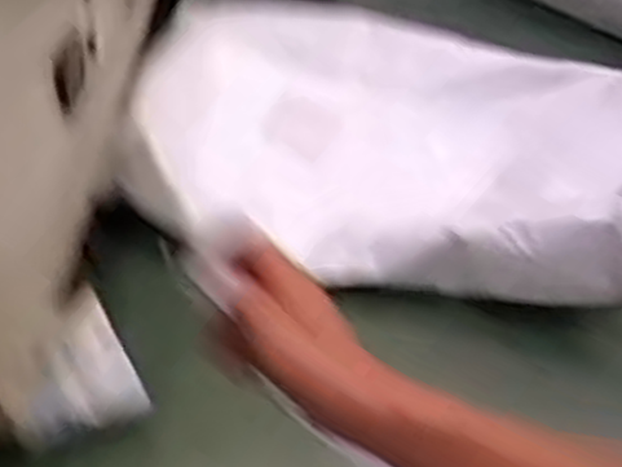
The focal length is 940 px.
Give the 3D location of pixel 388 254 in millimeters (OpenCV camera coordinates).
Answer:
(100, 26, 1211)

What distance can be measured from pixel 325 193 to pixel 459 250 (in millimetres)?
285

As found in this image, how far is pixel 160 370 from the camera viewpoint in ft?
3.673

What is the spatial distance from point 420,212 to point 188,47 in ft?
1.483

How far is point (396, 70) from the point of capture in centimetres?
147.0

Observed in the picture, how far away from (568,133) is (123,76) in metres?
0.662

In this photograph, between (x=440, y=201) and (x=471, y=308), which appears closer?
(x=471, y=308)

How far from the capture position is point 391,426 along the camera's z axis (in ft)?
1.767

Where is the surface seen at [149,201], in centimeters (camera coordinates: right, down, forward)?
(-22.5, -4.5, 130.6)

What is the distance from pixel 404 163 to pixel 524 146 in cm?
18.0

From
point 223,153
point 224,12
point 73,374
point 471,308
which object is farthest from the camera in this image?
point 224,12

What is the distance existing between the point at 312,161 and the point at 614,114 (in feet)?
1.500

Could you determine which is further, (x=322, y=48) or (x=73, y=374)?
(x=322, y=48)

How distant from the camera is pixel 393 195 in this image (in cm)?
140.2

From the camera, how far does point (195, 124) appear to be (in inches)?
53.37

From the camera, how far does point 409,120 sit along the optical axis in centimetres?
143.9

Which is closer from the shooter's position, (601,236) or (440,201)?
(601,236)

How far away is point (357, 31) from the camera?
4.896 feet

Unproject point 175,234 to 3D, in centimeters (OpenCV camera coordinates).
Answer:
(-18.7, 0.2, 129.0)

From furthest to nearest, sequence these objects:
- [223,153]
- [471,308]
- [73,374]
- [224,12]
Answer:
[224,12] → [223,153] → [471,308] → [73,374]

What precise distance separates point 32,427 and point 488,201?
718mm

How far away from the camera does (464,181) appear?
1.396 m

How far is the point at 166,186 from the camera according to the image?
1.285 metres
